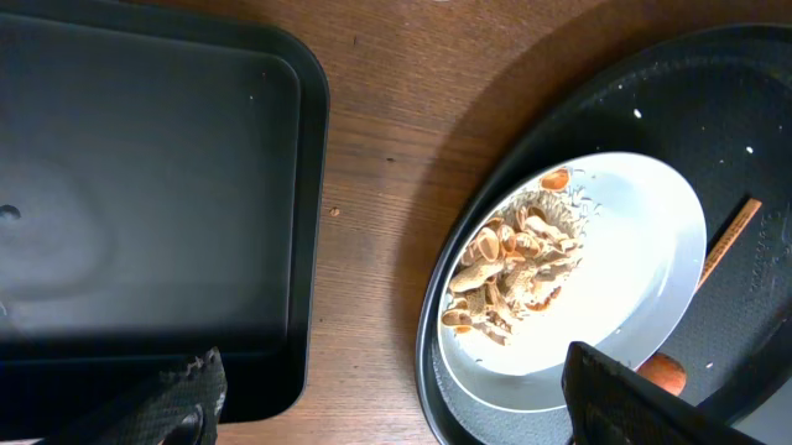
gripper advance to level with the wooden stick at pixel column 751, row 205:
19.0 cm.
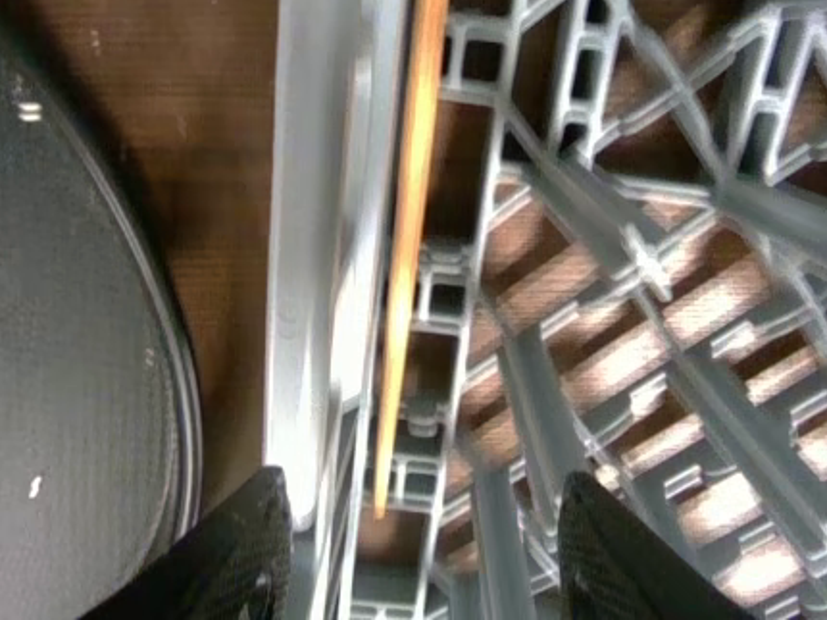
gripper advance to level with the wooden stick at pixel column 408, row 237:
8.5 cm.
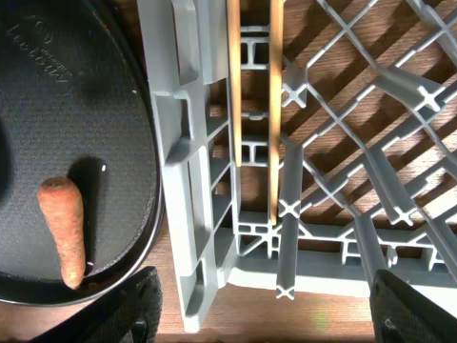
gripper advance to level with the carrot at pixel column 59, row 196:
14.5 cm.
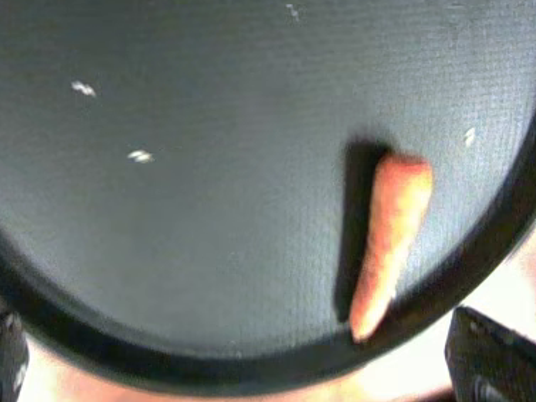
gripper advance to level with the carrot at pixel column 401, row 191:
14.7 cm.
